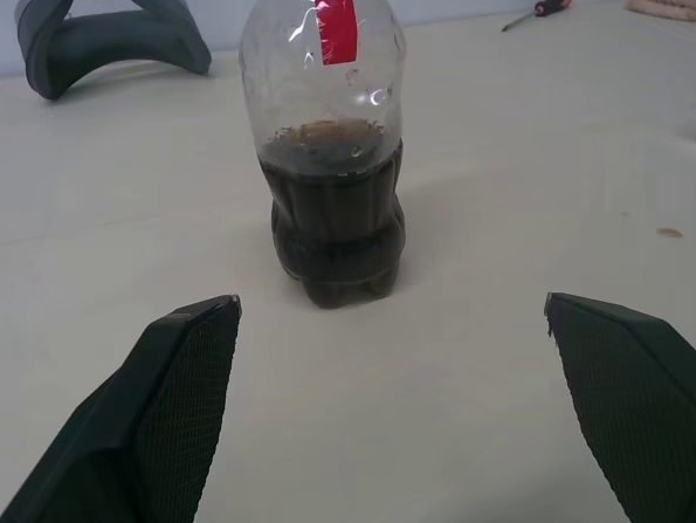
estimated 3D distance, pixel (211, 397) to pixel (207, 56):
469 millimeters.
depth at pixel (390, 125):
170 millimeters.
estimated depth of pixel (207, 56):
472 millimeters.
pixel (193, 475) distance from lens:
72 millimeters.
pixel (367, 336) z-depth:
189 millimeters.
